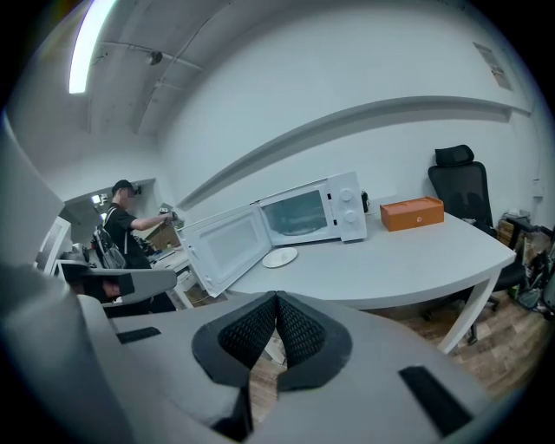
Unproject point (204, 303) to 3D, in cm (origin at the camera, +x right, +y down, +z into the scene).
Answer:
(-106.7, 113.7, 158.5)

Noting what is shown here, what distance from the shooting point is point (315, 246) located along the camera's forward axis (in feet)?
1.751

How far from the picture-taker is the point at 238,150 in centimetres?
116.2

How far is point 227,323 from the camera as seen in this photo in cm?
6.1

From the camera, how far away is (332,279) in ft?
1.049

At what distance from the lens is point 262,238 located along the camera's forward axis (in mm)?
603

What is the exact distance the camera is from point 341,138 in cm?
88.5

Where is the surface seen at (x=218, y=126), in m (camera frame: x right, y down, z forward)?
(-0.657, -1.081, 1.166)

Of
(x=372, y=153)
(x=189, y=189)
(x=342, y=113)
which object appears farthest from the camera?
(x=189, y=189)

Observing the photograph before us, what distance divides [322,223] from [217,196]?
1507 millimetres

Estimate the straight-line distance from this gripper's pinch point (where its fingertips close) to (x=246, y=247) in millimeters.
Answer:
441

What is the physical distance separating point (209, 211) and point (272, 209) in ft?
4.852

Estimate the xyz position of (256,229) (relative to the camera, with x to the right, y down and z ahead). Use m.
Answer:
(-0.098, 0.022, 0.585)

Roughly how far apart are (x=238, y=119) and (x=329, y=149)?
0.917 metres

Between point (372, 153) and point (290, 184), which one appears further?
point (290, 184)

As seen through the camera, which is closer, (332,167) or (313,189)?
(313,189)

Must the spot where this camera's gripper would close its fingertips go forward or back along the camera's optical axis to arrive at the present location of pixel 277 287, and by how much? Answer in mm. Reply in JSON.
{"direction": "forward", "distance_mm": 258}

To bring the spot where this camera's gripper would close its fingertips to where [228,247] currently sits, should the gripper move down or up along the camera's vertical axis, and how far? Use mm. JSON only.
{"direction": "down", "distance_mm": 30}

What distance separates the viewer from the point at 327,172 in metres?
1.024

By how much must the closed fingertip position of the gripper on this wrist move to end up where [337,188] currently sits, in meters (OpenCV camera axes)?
(0.208, -0.174, 0.304)

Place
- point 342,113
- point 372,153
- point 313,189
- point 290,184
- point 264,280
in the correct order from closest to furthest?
1. point 264,280
2. point 313,189
3. point 342,113
4. point 372,153
5. point 290,184

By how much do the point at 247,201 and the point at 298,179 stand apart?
0.645m

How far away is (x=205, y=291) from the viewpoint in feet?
6.082

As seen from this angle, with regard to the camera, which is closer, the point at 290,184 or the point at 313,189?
the point at 313,189

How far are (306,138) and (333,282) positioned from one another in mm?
1134

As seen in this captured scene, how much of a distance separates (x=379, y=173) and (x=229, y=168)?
1.462m

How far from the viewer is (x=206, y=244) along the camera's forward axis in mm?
382
